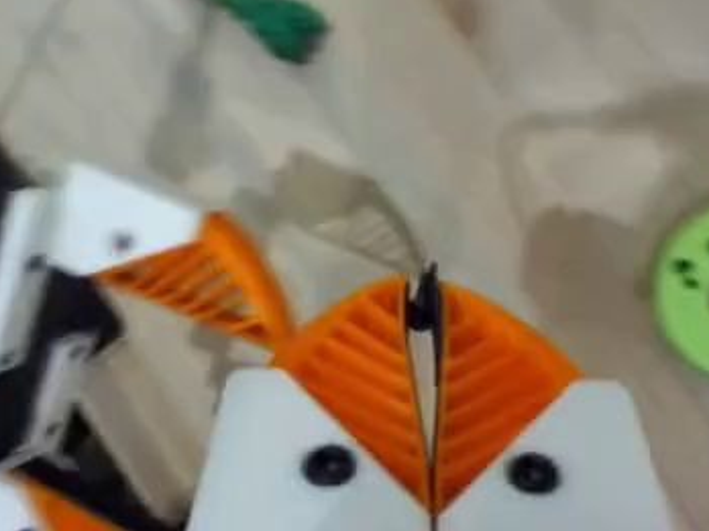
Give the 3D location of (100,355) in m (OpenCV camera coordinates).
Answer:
(-0.169, 0.060, 0.514)

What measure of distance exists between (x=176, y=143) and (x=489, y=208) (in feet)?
0.64

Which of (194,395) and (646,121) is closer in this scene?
(646,121)

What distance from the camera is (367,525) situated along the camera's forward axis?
0.12m

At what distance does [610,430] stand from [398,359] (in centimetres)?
4.9

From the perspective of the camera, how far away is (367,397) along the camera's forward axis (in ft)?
0.53

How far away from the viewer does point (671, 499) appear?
1.306 feet

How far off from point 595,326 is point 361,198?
0.15 metres

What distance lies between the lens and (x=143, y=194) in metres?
0.27

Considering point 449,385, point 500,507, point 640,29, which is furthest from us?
point 640,29

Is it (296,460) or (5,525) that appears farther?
(5,525)

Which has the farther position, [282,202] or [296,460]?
[282,202]

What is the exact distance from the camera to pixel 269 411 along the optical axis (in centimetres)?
15.5

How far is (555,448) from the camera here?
0.14m

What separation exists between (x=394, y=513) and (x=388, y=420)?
0.109ft

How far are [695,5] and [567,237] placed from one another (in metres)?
0.13

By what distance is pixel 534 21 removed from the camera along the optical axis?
37.8cm

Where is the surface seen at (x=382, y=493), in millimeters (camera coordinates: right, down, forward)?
(5, 41, 132)

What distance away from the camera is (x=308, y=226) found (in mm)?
443

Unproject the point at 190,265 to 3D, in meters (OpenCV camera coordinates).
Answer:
(-0.060, 0.000, 0.281)

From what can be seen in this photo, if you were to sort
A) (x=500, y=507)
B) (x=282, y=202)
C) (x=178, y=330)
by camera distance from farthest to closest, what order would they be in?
(x=178, y=330), (x=282, y=202), (x=500, y=507)

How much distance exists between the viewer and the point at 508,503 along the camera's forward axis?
0.13m

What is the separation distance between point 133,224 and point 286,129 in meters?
0.18
